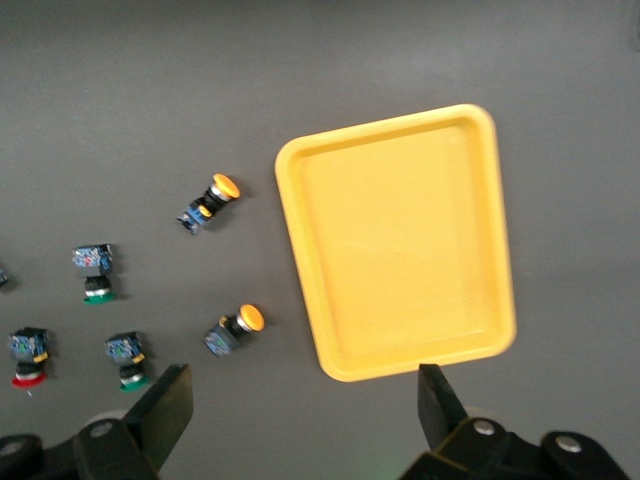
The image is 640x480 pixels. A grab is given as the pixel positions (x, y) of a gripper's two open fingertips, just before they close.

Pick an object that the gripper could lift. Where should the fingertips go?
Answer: [[198, 188], [224, 219]]

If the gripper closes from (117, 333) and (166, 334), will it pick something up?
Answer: No

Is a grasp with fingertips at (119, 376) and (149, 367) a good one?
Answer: Yes

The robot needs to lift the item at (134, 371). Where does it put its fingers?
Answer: [[114, 366], [154, 385]]

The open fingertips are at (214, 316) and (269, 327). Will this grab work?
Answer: No

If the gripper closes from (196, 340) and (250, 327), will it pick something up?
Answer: No

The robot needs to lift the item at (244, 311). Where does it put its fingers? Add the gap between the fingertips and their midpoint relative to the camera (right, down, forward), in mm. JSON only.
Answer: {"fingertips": [[221, 310], [248, 343]], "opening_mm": 61, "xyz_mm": [-123, 121, 545]}

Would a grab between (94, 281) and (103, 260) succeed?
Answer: No

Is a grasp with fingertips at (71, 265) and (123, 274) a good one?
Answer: Yes

